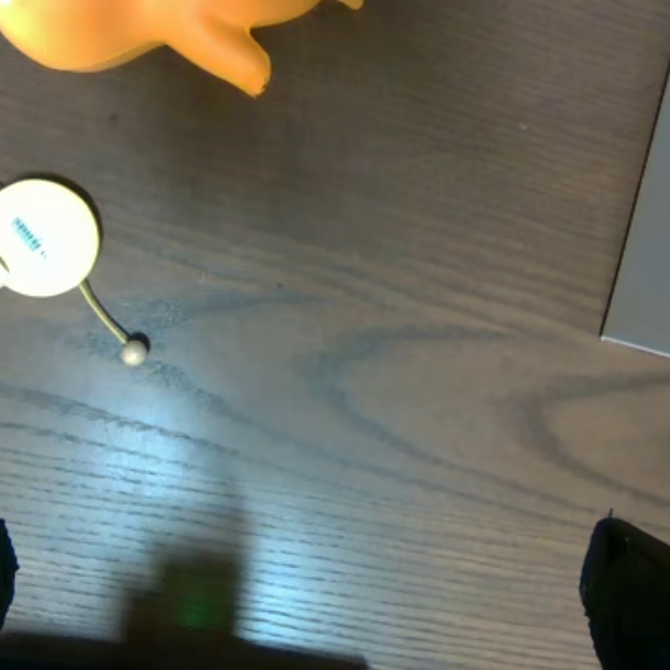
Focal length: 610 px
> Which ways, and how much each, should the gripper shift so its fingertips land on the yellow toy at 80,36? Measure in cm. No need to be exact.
Move the gripper 7 cm to the left, 7 cm up and 16 cm forward.
